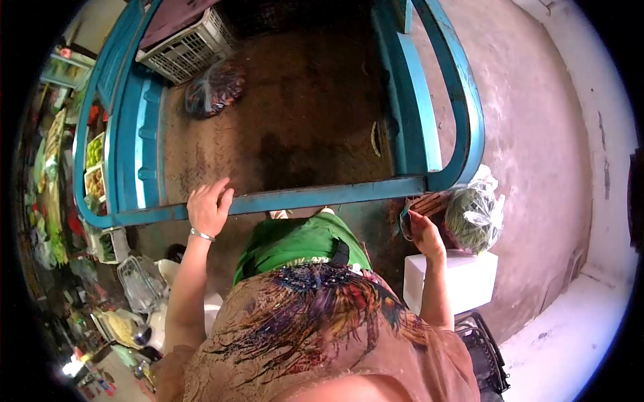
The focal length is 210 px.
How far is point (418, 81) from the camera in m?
0.369

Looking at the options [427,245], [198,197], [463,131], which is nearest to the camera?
[463,131]

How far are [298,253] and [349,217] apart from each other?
0.961m

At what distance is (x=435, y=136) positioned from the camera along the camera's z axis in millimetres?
380

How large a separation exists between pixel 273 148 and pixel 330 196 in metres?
0.433

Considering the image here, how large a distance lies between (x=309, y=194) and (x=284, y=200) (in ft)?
0.165

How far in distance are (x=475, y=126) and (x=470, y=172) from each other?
0.075 meters

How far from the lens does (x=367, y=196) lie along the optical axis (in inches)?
16.12

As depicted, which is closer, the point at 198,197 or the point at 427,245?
the point at 198,197

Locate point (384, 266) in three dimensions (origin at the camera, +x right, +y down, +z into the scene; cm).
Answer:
(35.5, 43.0, 127.8)

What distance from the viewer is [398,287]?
4.055ft

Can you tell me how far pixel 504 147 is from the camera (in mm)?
1051

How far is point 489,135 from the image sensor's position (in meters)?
1.114

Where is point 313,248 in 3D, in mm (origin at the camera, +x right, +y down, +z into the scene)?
(-32, 93, 401)

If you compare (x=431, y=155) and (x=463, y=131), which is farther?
(x=431, y=155)

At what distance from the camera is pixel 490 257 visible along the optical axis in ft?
2.912

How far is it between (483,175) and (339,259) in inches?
48.01

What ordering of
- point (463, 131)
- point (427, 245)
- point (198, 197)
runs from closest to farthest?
point (463, 131) < point (198, 197) < point (427, 245)

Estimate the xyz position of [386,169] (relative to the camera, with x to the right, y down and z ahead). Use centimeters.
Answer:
(19.5, -10.9, 68.6)

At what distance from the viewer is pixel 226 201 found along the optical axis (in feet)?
1.211

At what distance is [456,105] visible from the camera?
24.6cm

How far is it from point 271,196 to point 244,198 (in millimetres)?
56
